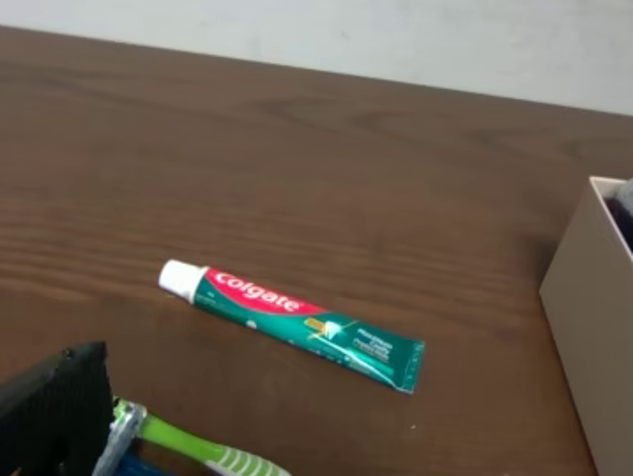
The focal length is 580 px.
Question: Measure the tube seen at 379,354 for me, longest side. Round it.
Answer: That's around 15 cm.

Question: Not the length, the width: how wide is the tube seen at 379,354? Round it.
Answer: Somewhere near 2 cm.

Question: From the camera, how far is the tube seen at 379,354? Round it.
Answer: 30 cm or so.

